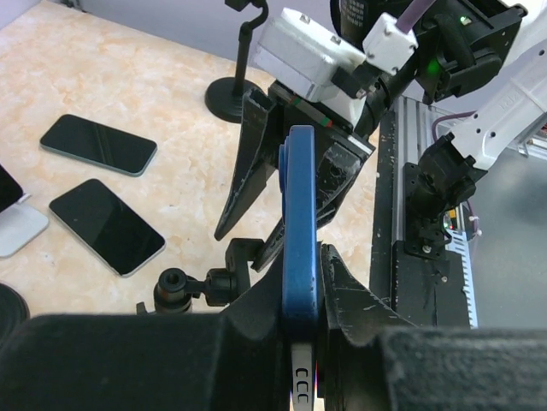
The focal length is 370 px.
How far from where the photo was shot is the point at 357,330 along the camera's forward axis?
67mm

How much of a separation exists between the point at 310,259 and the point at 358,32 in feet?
0.676

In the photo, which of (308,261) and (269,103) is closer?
(308,261)

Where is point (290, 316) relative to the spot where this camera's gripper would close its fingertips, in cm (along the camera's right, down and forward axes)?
(-1.1, 0.5, -6.8)

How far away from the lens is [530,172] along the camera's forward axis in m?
0.744

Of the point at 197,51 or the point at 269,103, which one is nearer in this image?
the point at 269,103

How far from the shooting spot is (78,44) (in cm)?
70.5

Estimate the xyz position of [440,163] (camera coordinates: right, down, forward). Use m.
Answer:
(0.243, -0.061, 0.515)

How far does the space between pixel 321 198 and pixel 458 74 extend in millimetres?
145

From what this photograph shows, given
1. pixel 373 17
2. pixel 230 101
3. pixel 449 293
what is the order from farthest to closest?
pixel 230 101 → pixel 449 293 → pixel 373 17

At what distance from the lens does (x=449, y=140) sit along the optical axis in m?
0.510

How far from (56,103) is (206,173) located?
0.864 feet

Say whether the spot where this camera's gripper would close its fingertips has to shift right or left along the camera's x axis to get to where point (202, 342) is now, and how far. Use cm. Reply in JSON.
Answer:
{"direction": "left", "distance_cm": 2.1}

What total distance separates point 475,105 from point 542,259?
36.4 centimetres

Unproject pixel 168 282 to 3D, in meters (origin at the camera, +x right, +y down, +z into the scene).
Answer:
(-0.072, 0.053, 0.265)

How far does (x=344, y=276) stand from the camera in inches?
4.19

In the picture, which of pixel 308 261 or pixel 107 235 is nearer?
pixel 308 261

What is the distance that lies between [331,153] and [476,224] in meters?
0.507

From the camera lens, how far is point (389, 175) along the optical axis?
0.670 meters

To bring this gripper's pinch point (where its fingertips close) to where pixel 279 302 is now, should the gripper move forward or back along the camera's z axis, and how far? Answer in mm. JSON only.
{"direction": "back", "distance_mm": 60}

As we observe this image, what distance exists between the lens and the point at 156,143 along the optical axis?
1.961ft

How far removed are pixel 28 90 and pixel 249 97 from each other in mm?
543

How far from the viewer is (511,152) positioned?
0.769 metres

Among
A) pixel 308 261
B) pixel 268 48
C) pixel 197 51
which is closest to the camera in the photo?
pixel 308 261

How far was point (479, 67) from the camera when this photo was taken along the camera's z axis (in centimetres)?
26.9

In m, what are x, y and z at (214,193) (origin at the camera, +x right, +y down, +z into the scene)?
(-0.088, -0.019, 0.569)

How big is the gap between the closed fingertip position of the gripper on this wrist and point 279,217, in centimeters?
41.8
